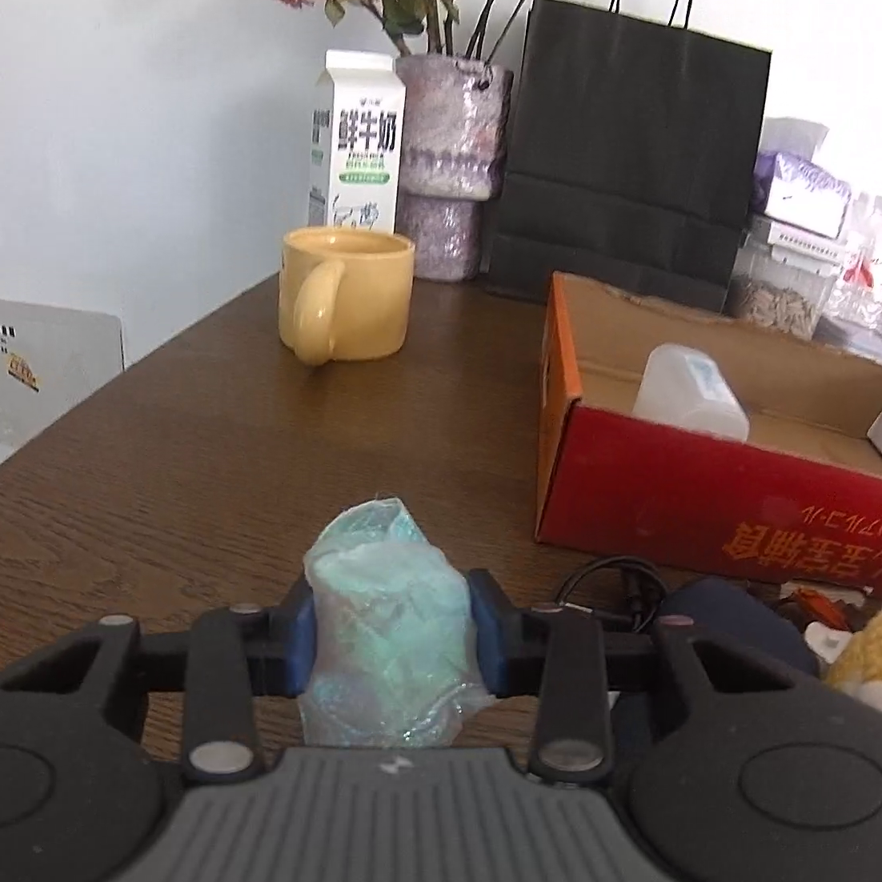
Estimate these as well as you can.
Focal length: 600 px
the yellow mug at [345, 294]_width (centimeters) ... 9.1
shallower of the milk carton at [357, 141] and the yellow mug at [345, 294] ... yellow mug
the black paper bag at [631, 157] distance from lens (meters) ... 0.515
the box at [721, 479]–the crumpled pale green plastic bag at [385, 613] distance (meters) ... 0.170
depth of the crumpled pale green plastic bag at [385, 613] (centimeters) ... 11.9
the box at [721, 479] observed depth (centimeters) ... 22.0
